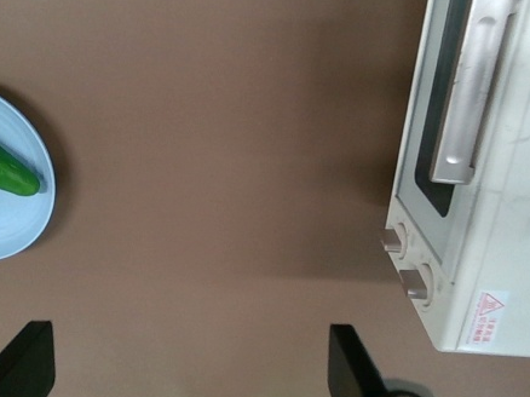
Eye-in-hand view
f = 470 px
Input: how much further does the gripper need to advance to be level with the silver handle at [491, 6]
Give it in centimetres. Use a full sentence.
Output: The silver handle at [491, 6] lies ahead of the gripper tips, along the gripper axis, by 15.5 centimetres.
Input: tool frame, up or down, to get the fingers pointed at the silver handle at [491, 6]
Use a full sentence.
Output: For pointing at the silver handle at [491, 6], the required vertical shift in the tool frame is up.
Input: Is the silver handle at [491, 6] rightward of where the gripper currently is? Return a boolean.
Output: True
